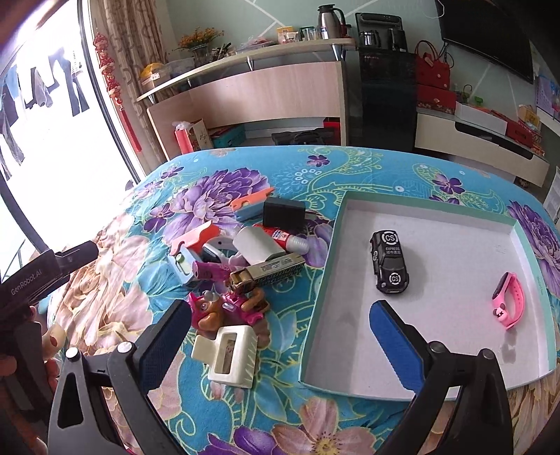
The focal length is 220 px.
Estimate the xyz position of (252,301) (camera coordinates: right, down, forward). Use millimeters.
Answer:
(-24, 54, 186)

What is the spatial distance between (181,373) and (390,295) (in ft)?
0.716

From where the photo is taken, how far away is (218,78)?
137.0 centimetres

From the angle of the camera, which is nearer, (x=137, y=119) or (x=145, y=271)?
(x=145, y=271)

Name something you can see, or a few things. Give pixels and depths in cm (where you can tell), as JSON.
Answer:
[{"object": "gold patterned lighter", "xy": [270, 271], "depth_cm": 19.9}, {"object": "black toy car", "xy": [389, 261], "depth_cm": 18.4}, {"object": "black adapter", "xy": [284, 212], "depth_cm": 25.5}, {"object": "glue tube", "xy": [287, 240], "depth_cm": 24.6}, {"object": "pink wristband", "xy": [508, 296]}, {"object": "floral cloth", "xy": [315, 168], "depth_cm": 36.1}]

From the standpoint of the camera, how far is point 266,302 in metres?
0.199

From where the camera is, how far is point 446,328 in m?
0.144

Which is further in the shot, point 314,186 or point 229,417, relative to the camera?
point 314,186

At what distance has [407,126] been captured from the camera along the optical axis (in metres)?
0.951

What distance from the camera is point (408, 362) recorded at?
0.062m

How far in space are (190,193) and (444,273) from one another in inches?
16.95

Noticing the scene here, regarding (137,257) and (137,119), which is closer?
(137,257)

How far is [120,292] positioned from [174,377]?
0.547 feet

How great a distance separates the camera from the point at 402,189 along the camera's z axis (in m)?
0.291

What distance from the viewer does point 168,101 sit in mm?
1190

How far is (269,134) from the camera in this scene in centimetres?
166.5

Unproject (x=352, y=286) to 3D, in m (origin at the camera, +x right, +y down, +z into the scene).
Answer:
(0.074, 0.046, 0.203)

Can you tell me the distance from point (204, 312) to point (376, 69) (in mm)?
1281
